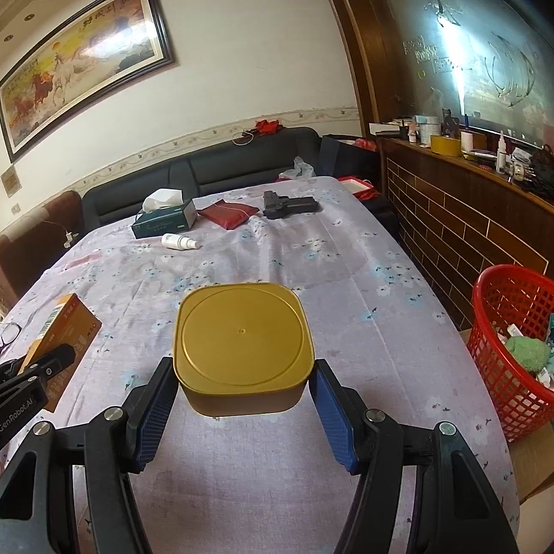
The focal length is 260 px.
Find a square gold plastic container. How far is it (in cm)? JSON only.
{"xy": [243, 337], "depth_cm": 11.9}
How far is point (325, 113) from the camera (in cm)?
139.6
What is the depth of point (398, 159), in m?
0.845
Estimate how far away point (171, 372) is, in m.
0.109
